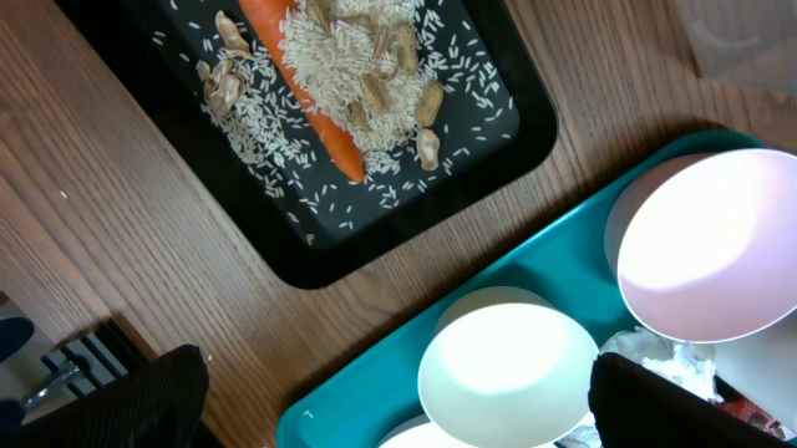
Prompt: camera view, up or down, to get the fingers pointed at the shallow black rectangular tray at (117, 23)
Response: up

Prompt: How close are the fingertips to the white bowl at (504, 373), distance-wise (m)? Roughly is fine. Just the number.
Response: 0.24

Prompt: Straight-line distance, gripper fingertips to the carrot (m)? Roughly is fine. Just the number.
Response: 0.19

Prompt: Give the lateral move that would center the gripper on the shallow black rectangular tray. [m] Roughly is fine.
Response: left 0.16

